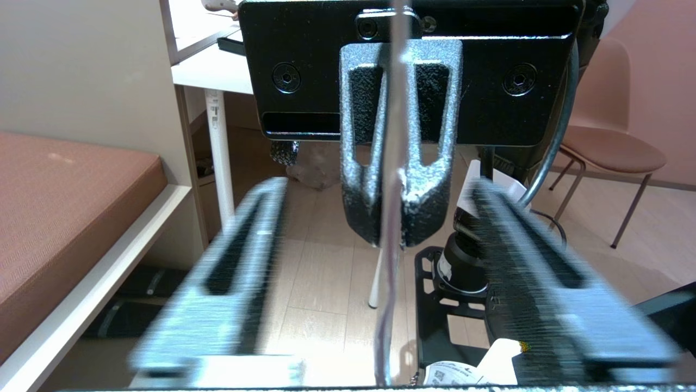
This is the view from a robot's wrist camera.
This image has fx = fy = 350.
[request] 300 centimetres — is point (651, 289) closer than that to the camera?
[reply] Yes.
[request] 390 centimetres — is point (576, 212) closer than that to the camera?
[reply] Yes.
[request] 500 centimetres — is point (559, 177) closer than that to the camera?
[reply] Yes.
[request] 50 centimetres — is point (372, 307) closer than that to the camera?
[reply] No.
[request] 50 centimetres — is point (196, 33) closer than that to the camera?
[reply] No.
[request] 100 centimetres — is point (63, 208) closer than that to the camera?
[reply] Yes.
